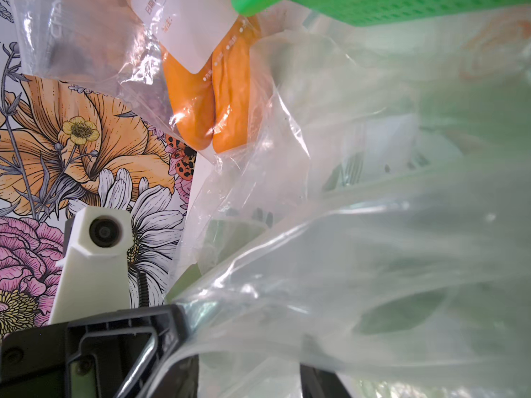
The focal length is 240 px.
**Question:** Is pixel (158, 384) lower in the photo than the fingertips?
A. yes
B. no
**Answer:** A

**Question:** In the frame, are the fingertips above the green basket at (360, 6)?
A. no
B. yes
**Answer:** A

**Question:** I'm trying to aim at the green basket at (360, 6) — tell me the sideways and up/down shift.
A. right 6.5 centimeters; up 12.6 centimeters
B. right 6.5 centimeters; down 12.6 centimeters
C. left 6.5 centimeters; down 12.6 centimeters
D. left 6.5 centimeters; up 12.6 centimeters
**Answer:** A

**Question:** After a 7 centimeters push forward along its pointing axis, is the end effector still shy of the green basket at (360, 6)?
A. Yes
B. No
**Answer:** A

